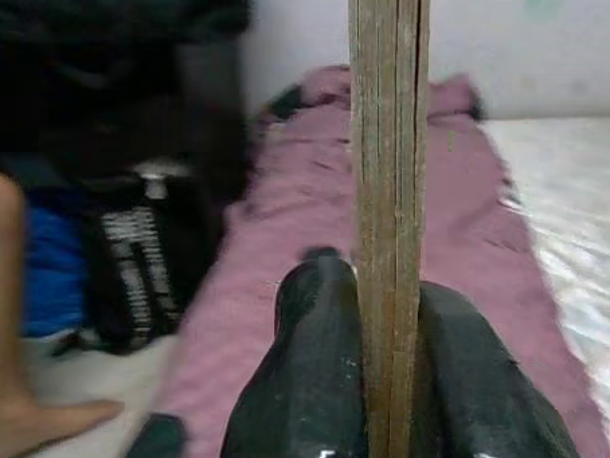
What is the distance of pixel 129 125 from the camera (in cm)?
102.0

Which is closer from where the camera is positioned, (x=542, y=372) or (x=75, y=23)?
(x=542, y=372)

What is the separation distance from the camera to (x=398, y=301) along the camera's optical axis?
0.076 metres

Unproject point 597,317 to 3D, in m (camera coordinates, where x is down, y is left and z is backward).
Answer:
(0.097, -0.322, -0.573)

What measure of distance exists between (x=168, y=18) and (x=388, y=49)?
92.5 cm

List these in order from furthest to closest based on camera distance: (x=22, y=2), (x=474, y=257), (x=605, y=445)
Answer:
(x=22, y=2), (x=474, y=257), (x=605, y=445)

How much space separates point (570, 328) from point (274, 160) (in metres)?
0.633

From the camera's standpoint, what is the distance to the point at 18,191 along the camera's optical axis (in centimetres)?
90.8

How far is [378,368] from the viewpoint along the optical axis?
77mm

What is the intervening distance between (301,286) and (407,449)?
0.030 metres

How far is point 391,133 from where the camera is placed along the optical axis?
2.91 inches

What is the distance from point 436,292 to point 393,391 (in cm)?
1.7

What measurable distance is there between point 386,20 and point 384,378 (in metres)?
0.049

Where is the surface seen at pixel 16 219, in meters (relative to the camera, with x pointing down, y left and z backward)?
(-0.014, 0.459, -0.905)

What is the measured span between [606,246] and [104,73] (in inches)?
32.81

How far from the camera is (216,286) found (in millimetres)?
690

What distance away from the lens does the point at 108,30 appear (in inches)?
36.08

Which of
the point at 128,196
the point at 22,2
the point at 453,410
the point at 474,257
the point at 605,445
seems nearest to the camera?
the point at 453,410

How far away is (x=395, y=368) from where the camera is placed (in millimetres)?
77

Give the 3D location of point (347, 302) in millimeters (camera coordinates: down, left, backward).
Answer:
(11, -6, -80)

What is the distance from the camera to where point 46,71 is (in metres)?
0.970

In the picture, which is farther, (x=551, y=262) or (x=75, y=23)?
(x=75, y=23)

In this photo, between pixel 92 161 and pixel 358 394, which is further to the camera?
pixel 92 161
